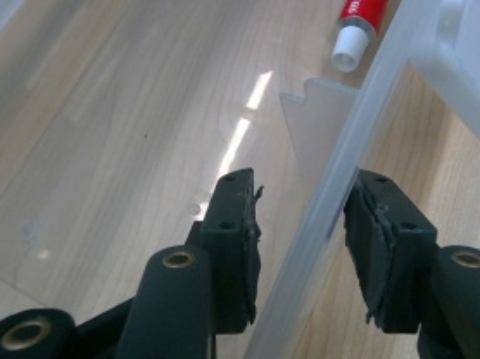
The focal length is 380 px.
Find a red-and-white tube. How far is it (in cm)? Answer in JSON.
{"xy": [358, 28], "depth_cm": 17.6}
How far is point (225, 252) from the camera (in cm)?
7.9
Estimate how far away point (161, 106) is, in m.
0.204
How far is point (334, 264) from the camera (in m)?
0.164
